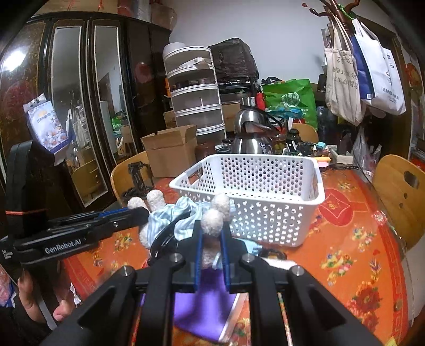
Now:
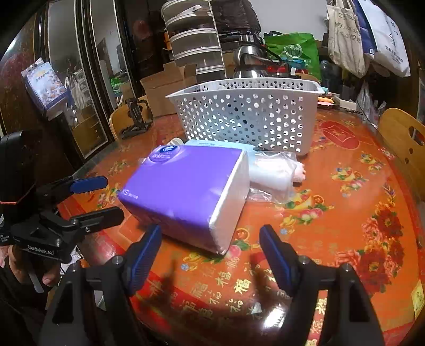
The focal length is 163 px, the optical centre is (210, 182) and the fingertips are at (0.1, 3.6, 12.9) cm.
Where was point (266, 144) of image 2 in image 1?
[265, 239]
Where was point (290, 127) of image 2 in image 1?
[288, 228]
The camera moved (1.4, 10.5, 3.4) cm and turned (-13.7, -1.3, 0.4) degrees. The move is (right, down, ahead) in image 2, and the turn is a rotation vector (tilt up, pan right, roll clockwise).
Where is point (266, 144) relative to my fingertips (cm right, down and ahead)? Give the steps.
Match in image 1: (265, 239)
Lens distortion: too large to triangulate
Estimated depth ~ 27.2 cm
Right of the camera ~ 10.0 cm
Down from the camera ~ -6.7 cm
Offset = (right, down, depth) - fingertips = (10.0, -6.7, 27.2) - (0.1, 3.6, 12.9) = (9.9, -10.3, 14.3) cm
If I closed now, would that point be between the fingertips? no
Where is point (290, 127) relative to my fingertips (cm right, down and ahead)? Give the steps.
Match in image 1: (288, 228)
Lens distortion: too large to triangulate
Estimated depth ~ 22.5 cm
Right of the camera ~ 12.6 cm
Down from the camera ~ -8.7 cm
Offset = (right, down, depth) - fingertips = (12.6, -8.7, 22.5) - (0.1, 3.6, 12.9) = (12.5, -12.3, 9.6) cm
If I closed now, would that point be between the fingertips? no
